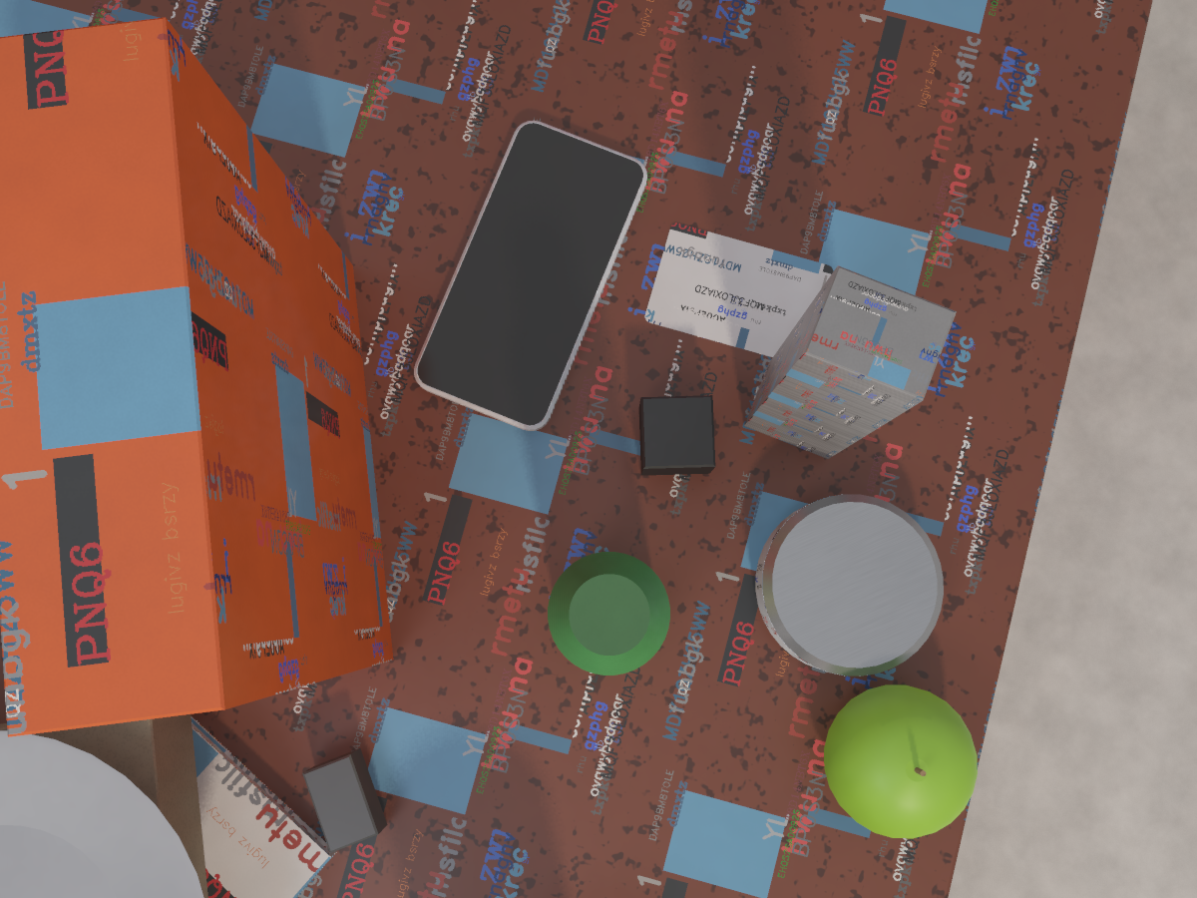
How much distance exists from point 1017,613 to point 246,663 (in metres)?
1.13

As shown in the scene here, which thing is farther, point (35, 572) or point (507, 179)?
point (507, 179)

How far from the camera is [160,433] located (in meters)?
0.34

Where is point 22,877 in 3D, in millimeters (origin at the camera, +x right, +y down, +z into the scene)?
(-246, 183, 520)

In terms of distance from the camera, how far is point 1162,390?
4.470 feet

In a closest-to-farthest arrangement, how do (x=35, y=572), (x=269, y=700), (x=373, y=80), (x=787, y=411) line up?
1. (x=35, y=572)
2. (x=787, y=411)
3. (x=269, y=700)
4. (x=373, y=80)

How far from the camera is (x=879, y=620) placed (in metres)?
0.56

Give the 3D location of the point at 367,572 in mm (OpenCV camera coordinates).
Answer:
(-106, 57, 559)

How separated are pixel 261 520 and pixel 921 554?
315 mm

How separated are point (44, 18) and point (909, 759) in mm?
570

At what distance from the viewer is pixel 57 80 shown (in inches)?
13.88

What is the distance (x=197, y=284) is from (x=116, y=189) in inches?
1.36

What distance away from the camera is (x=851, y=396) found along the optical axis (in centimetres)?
46.3

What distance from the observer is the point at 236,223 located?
406 mm

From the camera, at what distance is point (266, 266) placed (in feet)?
1.44

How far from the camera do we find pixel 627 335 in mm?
617

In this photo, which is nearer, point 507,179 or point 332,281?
point 332,281
